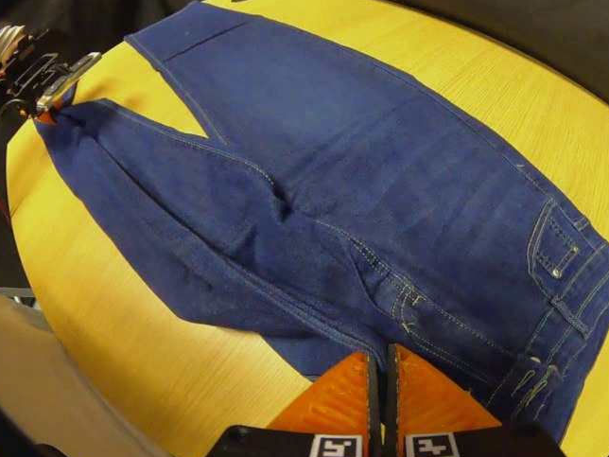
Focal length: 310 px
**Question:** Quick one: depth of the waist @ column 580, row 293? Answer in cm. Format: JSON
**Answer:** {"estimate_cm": 17.5}

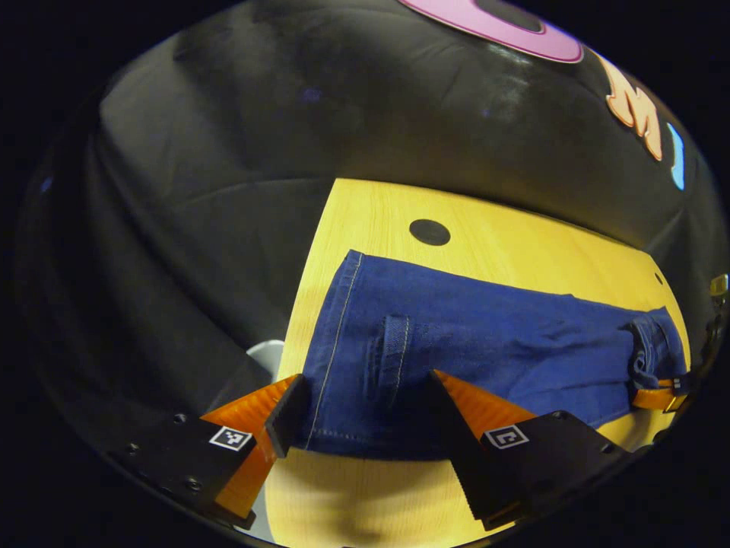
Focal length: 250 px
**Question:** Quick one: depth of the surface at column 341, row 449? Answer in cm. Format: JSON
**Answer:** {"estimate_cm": 11.0}

